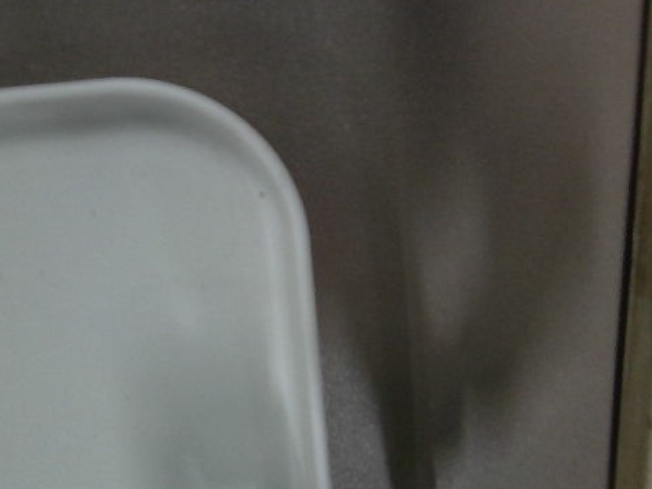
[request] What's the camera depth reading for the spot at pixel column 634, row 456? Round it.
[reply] 6 in.
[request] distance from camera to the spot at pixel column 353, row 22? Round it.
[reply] 5 in.
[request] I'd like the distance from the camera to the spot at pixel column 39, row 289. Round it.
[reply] 5 in.
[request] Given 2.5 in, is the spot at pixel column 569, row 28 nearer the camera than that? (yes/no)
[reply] No.
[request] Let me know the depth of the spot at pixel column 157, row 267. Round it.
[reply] 5 in.
